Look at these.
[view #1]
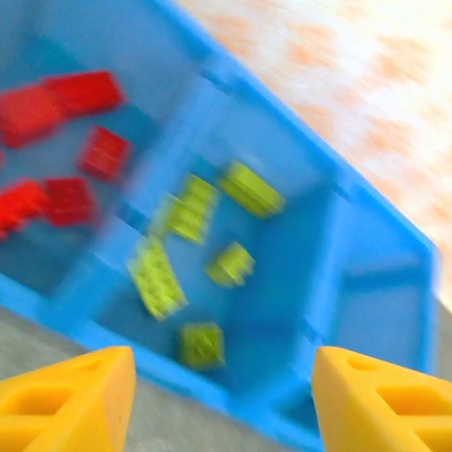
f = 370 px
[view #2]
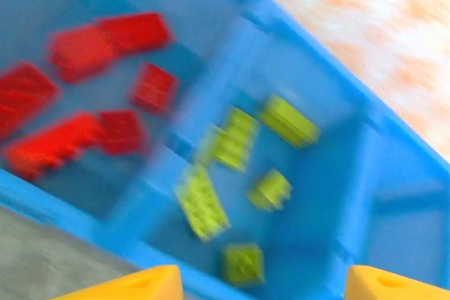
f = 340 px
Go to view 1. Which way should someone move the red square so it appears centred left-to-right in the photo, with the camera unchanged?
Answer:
Right
